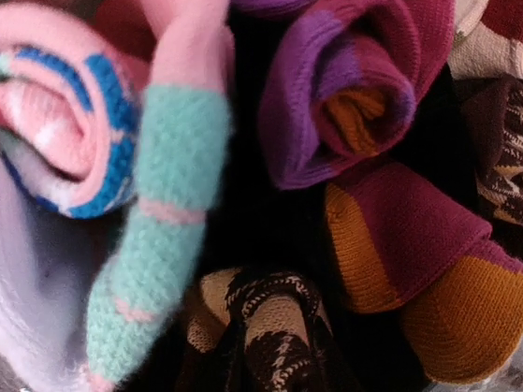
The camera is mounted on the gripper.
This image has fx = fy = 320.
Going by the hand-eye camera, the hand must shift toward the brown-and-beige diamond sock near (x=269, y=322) up.
